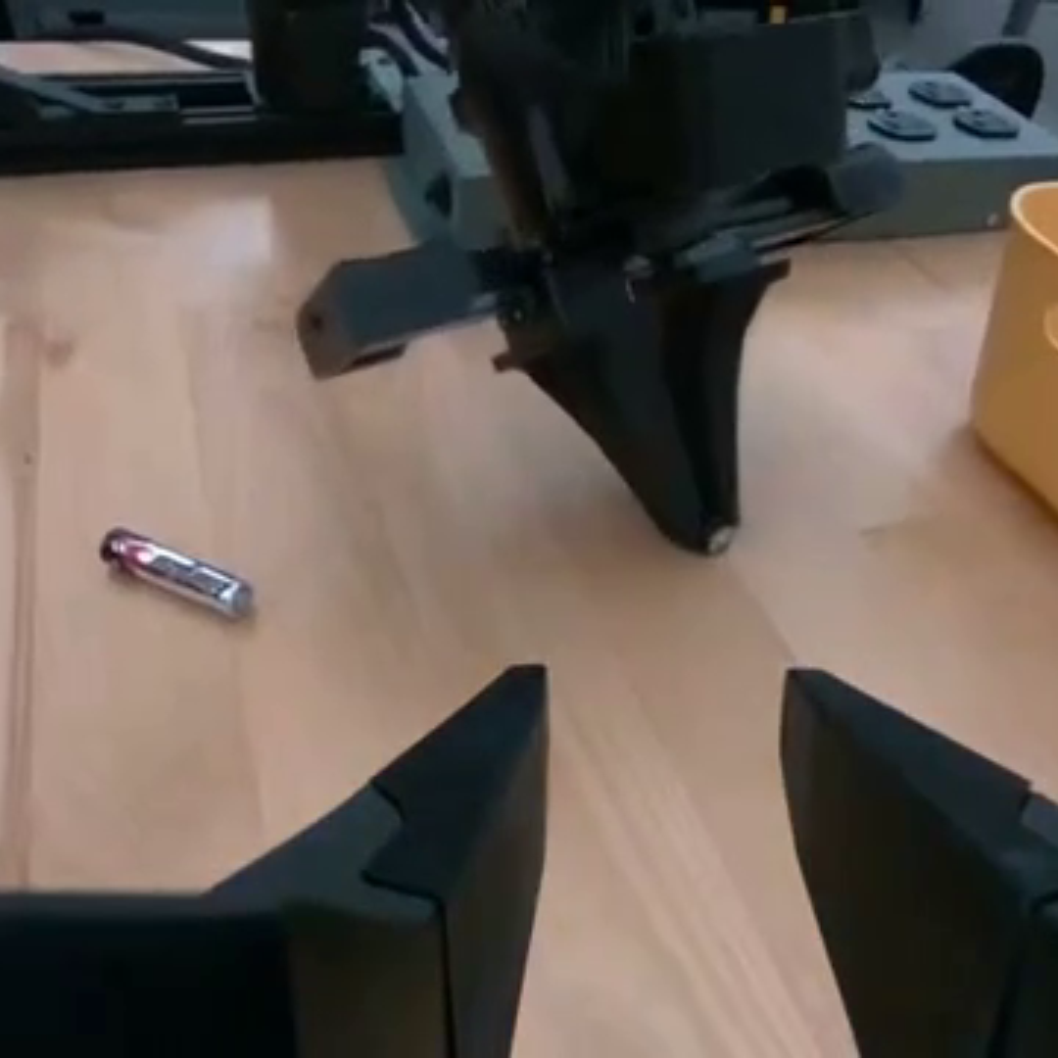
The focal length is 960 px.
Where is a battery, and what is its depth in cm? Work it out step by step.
Position in the image: (154, 562)
Opposite edges: (105, 543), (251, 604)
Size in pixels = √((251 - 105)² + (604 - 543)²) = 158 px
Physical size ≈ 4.2 cm
Distance from the camera = focal length × physical size / size in pixels = 960 × 4.2 / 158 = 25.5 cm
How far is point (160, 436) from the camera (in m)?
0.295
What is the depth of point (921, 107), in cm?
48.4
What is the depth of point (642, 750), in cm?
22.8
